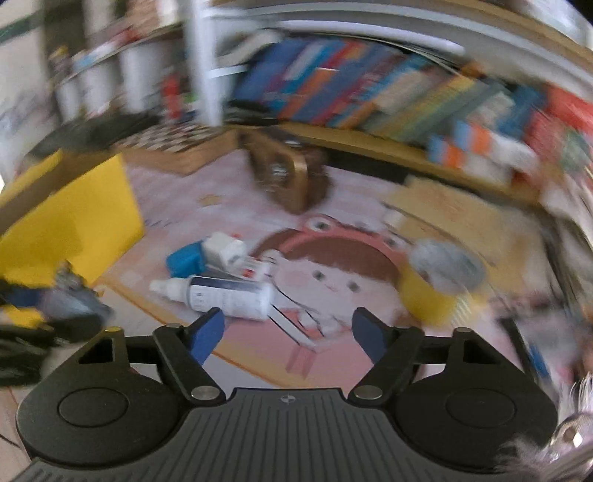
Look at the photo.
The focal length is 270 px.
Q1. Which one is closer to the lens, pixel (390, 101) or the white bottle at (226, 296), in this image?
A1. The white bottle at (226, 296)

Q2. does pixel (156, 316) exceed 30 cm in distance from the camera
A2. No

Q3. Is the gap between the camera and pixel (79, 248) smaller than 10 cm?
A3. No

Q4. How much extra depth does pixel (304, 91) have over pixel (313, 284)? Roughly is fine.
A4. 22 cm

